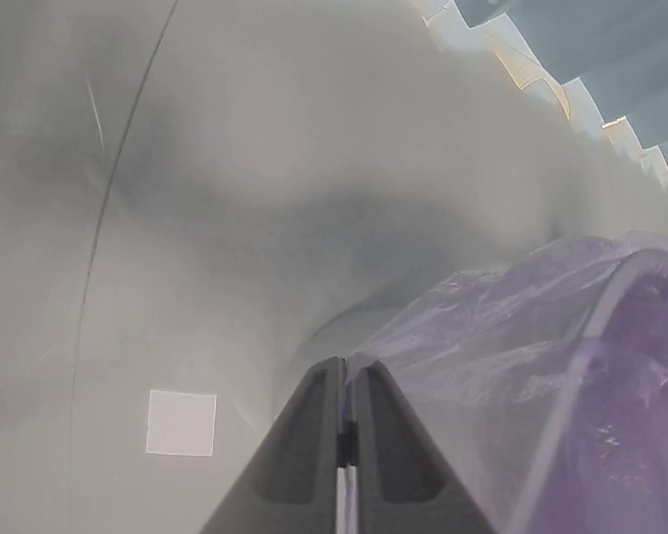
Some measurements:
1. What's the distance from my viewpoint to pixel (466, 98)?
42.9 centimetres
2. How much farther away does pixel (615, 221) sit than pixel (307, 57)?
25.2 centimetres
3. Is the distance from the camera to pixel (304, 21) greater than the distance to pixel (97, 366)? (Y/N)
Y
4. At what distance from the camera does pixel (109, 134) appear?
24.9 centimetres
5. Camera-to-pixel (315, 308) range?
31.7 centimetres
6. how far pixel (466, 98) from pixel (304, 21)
24.0 centimetres
